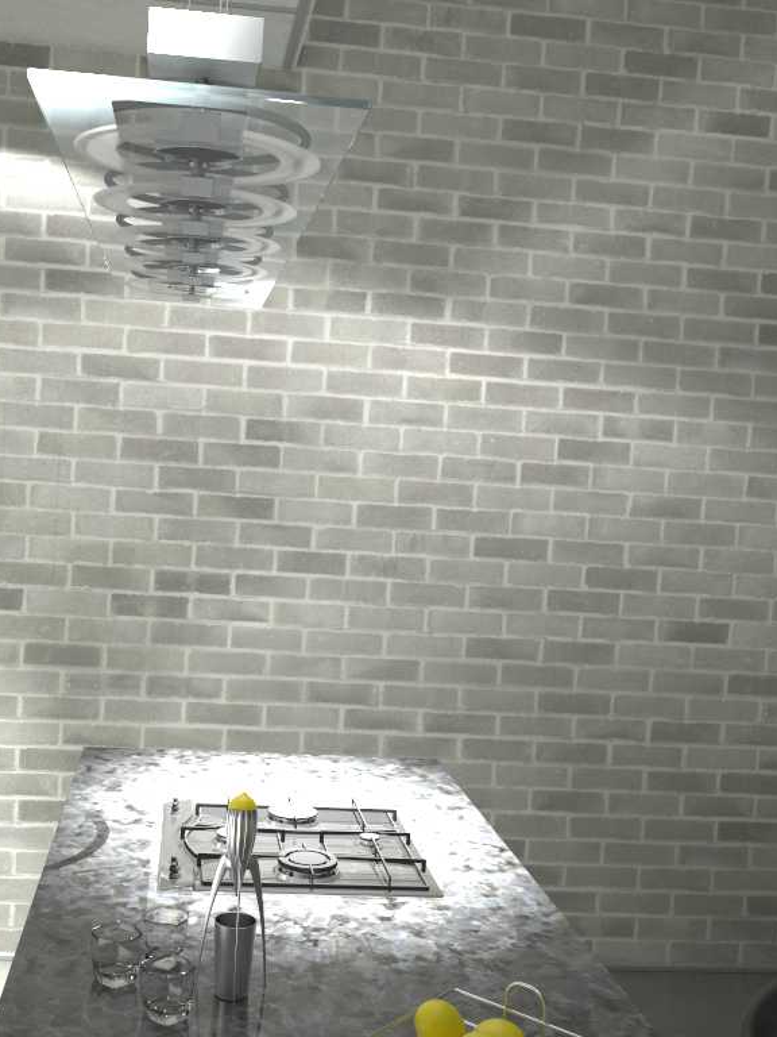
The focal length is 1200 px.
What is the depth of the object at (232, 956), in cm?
167.7
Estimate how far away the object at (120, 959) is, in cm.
170.1
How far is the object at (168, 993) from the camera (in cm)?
160.2
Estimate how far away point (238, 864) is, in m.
1.634
